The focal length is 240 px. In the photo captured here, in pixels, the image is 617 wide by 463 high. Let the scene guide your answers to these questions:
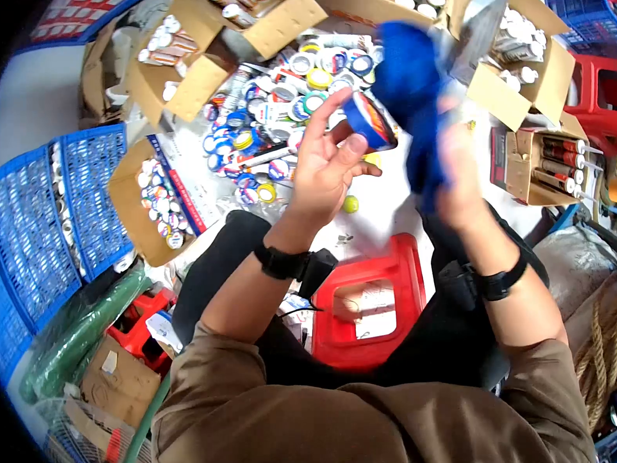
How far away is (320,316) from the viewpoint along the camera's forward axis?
0.662 meters

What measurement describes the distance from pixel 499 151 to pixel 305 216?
0.749 metres

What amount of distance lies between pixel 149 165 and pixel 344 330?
1177mm

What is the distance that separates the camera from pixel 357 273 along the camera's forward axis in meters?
0.709

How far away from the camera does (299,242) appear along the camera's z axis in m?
0.285

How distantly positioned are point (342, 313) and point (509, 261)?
36.29 inches

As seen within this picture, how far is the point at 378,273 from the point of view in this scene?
69.8 centimetres

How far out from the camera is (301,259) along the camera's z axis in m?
0.298

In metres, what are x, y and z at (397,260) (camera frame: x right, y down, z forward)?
(0.283, 0.095, 0.731)

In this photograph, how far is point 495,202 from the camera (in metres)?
0.703

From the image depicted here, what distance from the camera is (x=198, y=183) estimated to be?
2.934 ft

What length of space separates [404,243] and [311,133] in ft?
2.236

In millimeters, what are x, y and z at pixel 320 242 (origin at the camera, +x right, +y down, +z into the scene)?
(47, 44, 934)

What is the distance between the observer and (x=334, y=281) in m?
0.709

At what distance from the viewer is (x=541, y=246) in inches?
22.77

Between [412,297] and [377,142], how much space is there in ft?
1.760

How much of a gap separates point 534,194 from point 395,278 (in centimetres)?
53.1

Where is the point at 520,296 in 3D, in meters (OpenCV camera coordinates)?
(0.231, 0.075, 0.181)
